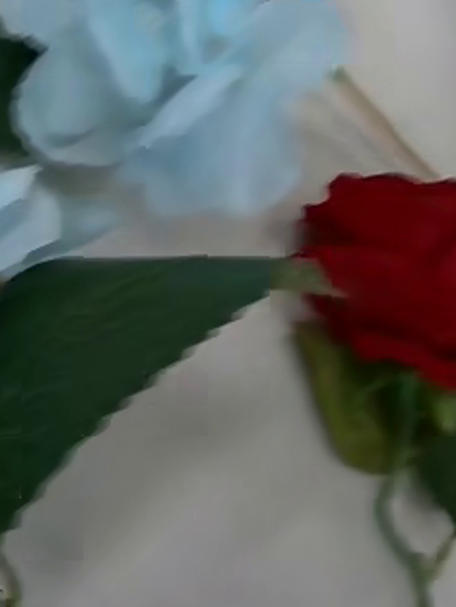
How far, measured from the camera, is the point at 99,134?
20.5 centimetres

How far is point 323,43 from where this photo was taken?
189mm

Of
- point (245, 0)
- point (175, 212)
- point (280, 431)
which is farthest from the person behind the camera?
point (280, 431)

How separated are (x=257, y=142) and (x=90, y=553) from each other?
128 mm

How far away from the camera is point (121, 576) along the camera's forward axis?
23.2 centimetres

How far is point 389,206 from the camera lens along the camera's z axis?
0.240 metres

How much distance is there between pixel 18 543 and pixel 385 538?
135mm

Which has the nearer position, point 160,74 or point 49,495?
point 160,74

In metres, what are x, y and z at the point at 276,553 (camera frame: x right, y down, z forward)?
(0.016, 0.083, 0.260)

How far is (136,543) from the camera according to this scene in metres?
0.235

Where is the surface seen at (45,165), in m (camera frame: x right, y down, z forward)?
(-0.057, -0.043, 0.235)

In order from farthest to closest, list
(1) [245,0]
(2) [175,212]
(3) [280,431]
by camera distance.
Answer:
(3) [280,431] > (2) [175,212] > (1) [245,0]

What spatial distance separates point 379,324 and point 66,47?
0.418 feet

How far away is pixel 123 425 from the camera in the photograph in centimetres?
23.8

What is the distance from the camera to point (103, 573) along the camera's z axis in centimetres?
22.9

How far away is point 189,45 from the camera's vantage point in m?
0.180

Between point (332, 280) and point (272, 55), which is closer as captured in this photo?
point (272, 55)

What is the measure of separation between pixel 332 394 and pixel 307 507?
0.040 m

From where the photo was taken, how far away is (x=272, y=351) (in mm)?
270

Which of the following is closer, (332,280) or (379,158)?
(332,280)

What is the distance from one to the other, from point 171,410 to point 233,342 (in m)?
0.033

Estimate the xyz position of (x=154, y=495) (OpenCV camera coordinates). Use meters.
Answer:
(-0.023, 0.059, 0.240)

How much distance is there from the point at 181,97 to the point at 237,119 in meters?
0.017
